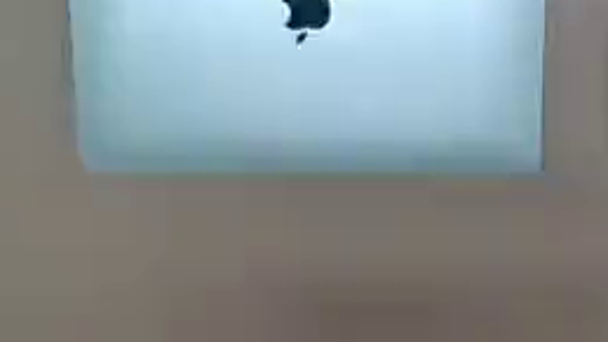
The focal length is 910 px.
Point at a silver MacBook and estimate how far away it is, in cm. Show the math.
Position in the image: (292, 5)
Opposite edges: (71, 9), (543, 9)
Size in pixels = 543 - 71 = 472 px
Physical size ~ 30.2 cm
Depth = focal length * physical size / size in pixels = 910 * 30.2 / 472 = 58.2 cm
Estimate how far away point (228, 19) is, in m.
0.58
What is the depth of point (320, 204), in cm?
60.9
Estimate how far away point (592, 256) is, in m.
0.62
